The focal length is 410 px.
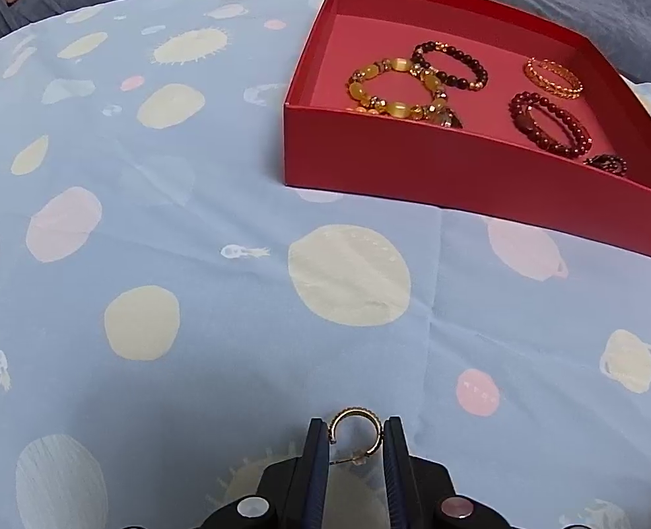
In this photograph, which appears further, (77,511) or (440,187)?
(440,187)

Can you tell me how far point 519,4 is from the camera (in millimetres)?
689

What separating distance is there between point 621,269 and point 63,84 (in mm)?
421

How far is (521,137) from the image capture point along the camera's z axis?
0.25m

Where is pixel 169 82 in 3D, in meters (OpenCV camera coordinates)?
(-0.112, -0.133, 0.256)

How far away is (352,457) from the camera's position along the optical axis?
5.17 inches

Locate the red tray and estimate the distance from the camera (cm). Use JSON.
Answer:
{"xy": [459, 179], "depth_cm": 18.1}

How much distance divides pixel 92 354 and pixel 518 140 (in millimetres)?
274

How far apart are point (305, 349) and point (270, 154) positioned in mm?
111

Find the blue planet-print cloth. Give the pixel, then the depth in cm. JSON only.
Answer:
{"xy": [195, 239], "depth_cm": 17.9}

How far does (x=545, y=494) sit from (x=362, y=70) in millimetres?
266

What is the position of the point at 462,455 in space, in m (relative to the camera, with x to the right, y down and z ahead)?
(0.051, 0.070, 0.133)

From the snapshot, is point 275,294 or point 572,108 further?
point 572,108

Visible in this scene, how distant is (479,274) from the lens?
0.18 meters

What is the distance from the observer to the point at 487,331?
0.16 meters

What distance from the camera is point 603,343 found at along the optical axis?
16.2 cm

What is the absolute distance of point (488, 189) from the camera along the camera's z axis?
0.600 feet

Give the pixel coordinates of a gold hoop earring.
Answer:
(355, 434)

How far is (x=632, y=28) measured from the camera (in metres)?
0.71
